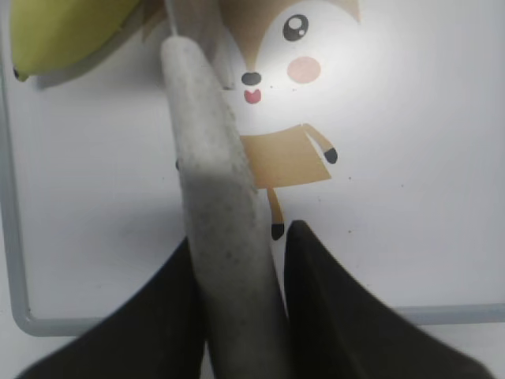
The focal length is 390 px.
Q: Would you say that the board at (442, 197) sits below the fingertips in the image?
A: no
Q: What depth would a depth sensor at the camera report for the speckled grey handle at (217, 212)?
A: 0.086 metres
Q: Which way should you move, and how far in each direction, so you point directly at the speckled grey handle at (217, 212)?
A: 0.008 metres left; 0.030 metres up
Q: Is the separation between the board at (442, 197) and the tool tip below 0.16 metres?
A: yes
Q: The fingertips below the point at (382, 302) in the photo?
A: no
